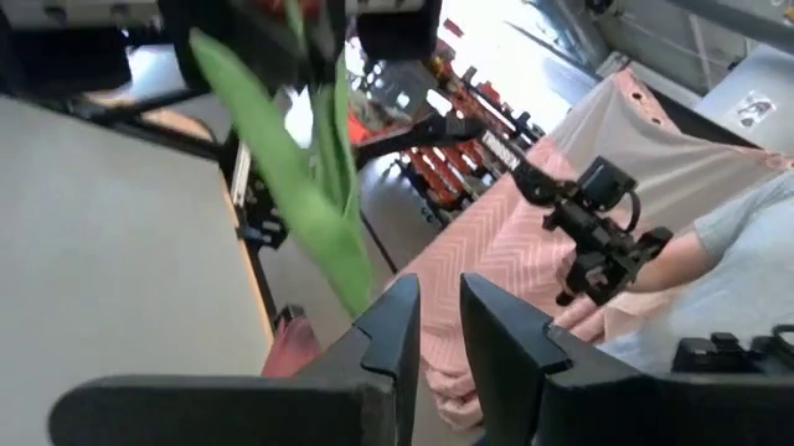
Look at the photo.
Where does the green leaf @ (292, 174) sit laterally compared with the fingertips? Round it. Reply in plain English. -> 4 centimetres to the left or so.
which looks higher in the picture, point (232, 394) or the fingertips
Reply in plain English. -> The fingertips are higher in the picture.
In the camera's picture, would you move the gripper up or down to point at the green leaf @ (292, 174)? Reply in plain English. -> Needs to go up.
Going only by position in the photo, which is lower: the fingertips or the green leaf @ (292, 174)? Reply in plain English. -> In the photo, the fingertips appear lower than the green leaf @ (292, 174).
